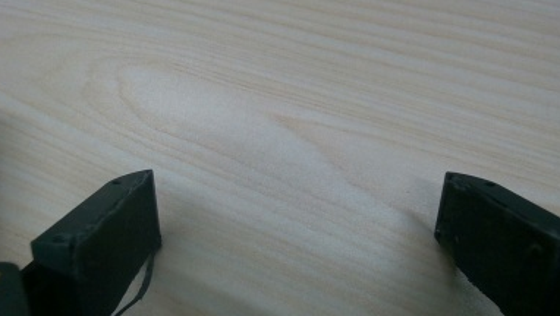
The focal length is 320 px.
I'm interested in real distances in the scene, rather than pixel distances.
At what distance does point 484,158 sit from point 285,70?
0.269ft

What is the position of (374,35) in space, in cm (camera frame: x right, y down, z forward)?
(4.2, -5.5, 14.6)

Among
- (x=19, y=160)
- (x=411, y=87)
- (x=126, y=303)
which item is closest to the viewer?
(x=126, y=303)

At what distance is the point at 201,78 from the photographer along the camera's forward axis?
0.13 meters

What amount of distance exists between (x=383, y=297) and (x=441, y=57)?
104 millimetres

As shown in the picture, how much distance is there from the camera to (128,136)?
0.12 meters

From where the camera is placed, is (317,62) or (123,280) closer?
(123,280)

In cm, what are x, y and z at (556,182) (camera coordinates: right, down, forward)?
(9.5, 0.8, 11.2)

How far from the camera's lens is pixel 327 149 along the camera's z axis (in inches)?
4.56

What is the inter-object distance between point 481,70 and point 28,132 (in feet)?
0.60

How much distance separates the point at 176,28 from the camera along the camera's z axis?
14.5cm

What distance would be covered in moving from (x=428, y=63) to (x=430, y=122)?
0.102 feet

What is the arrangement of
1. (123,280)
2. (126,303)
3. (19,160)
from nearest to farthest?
(123,280), (126,303), (19,160)

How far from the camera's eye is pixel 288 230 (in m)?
0.10

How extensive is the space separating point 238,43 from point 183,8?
0.04 m

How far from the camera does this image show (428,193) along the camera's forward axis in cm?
10.9

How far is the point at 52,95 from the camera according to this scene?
0.408ft

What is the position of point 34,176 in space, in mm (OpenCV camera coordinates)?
(-86, 6, 107)

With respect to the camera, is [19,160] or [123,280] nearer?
[123,280]

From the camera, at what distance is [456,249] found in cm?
8.2

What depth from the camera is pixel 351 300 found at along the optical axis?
0.09 m

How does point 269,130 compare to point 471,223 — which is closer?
point 471,223

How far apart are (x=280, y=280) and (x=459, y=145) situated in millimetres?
81
